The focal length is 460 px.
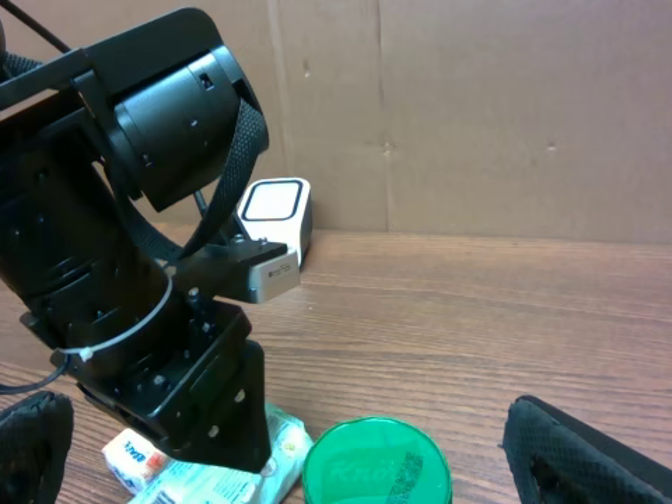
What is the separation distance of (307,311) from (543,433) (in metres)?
0.404

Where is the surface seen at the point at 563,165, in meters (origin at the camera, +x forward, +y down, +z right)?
(0.552, -0.100, 0.261)

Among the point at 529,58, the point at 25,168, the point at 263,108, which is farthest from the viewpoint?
the point at 263,108

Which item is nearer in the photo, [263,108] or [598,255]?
[598,255]

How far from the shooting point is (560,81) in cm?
51.6

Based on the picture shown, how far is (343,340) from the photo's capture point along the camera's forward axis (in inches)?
16.97

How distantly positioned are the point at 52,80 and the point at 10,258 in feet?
0.220

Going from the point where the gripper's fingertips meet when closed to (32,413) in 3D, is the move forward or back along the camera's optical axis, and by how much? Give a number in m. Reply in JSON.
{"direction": "back", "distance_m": 0.017}

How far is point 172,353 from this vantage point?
203 millimetres

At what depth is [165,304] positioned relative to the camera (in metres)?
0.200

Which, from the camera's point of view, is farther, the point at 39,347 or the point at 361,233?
the point at 361,233

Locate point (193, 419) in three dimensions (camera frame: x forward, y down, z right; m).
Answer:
(0.194, 0.073, -0.062)

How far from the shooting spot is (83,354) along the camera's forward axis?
18.1 centimetres

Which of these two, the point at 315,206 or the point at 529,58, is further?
the point at 315,206

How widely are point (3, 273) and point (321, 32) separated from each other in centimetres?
50.2

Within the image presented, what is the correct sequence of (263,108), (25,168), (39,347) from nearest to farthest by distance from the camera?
(25,168)
(39,347)
(263,108)

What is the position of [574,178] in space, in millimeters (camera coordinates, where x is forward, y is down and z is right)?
(554, -85, 275)

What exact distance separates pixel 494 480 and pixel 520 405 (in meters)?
0.234

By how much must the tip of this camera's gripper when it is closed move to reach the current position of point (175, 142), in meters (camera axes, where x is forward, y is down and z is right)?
(0.066, -0.075, -0.049)

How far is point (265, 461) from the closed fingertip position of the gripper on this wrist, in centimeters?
16.5

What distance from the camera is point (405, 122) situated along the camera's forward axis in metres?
0.581

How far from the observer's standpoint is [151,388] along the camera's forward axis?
0.188 metres

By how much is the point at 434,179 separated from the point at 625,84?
0.216 meters

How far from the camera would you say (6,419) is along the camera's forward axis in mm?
71

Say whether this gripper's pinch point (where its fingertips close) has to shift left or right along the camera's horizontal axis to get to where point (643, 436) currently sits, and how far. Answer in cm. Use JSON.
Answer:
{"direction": "right", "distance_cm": 20.9}

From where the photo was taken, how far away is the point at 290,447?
286mm

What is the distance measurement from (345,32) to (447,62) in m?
0.128
